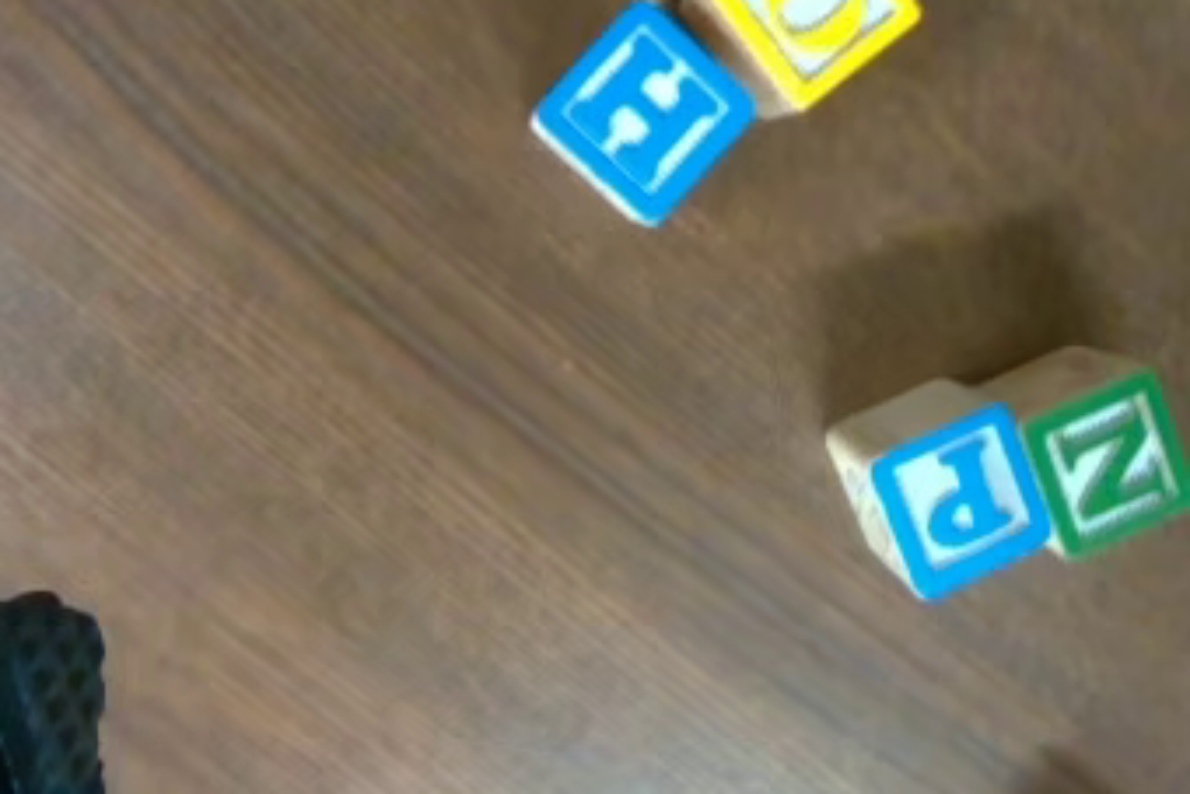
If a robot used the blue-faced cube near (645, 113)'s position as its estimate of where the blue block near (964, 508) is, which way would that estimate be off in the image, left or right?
Left
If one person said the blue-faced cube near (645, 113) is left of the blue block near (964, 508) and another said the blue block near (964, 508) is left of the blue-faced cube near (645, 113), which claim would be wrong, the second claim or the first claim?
The second claim
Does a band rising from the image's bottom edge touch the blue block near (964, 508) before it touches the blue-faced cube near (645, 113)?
Yes
